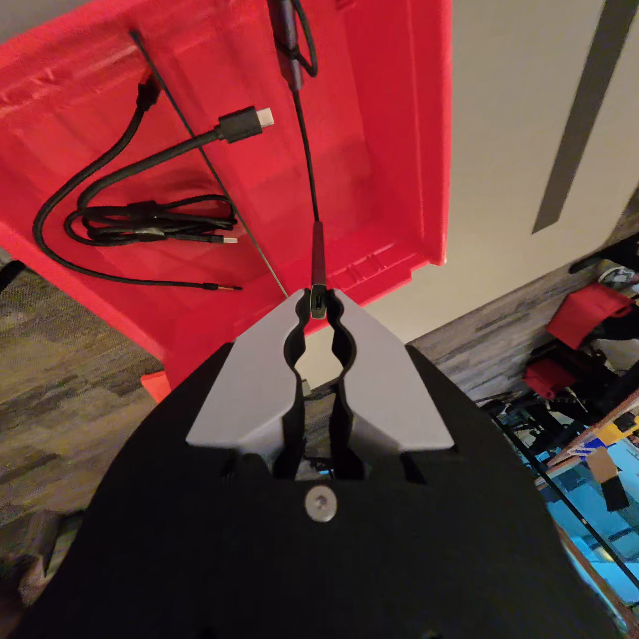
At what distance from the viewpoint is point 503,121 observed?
0.948 ft

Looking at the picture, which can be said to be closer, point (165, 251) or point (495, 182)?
point (165, 251)

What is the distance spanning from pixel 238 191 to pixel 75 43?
13.8 cm

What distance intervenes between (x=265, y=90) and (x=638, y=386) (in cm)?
272.1

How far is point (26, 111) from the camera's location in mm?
164

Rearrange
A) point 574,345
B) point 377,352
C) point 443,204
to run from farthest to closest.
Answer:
1. point 574,345
2. point 443,204
3. point 377,352

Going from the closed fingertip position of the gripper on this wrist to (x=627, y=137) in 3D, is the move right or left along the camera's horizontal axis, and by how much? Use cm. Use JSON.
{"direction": "right", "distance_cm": 41.4}

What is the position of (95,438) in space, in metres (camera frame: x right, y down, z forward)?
(-1.159, 0.612, 1.384)

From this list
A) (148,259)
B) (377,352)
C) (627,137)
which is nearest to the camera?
(377,352)

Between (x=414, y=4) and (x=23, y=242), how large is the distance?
10.90 inches

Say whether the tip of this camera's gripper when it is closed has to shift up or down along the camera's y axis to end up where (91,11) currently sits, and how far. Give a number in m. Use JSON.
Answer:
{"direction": "up", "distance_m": 0.100}

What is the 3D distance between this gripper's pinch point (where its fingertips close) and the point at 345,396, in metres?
0.086

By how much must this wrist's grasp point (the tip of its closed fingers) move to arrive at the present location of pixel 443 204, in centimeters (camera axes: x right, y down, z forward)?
(9.6, -7.4, 5.6)

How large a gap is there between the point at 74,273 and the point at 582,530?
7.133 m

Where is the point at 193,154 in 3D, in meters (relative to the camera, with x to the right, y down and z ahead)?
(-0.102, -0.133, 0.216)

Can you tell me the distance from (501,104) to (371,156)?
0.153 metres

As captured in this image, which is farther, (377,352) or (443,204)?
(443,204)

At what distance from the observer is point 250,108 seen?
140 mm

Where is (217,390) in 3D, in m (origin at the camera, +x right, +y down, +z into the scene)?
(-0.029, 0.020, 0.077)

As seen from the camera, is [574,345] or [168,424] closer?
[168,424]

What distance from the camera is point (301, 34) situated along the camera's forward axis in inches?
7.38

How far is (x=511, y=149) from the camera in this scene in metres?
0.315

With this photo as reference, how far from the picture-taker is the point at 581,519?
2.387 meters

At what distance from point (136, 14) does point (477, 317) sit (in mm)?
2078

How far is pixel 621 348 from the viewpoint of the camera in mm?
2336

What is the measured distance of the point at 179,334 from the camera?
291mm

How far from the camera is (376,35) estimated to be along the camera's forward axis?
177 mm
